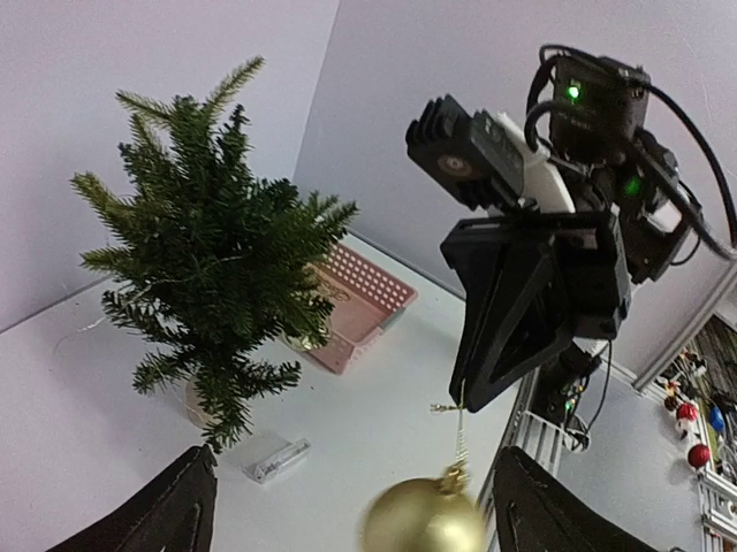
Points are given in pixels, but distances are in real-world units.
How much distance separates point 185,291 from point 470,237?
7.91 inches

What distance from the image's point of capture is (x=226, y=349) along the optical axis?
351 millimetres

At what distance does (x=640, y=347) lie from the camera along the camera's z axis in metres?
0.75

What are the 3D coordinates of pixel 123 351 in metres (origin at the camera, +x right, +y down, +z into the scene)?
(-0.353, 0.124, 0.513)

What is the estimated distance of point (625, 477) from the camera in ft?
1.79

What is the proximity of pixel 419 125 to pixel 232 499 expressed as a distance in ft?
1.48

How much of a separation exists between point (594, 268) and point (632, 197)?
11.9cm

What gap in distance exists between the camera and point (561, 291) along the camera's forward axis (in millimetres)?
182

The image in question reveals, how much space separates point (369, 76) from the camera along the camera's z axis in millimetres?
819

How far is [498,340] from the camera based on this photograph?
167 millimetres

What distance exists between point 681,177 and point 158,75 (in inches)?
37.86

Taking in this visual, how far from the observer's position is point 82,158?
0.48 m

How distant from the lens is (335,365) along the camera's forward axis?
601 mm

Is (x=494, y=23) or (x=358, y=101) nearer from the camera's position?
(x=494, y=23)

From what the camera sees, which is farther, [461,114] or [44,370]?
[44,370]

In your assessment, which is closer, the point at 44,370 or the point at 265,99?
the point at 44,370

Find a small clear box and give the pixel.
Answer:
[274,458]

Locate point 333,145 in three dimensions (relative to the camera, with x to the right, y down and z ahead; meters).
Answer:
(-0.059, -0.308, 0.941)
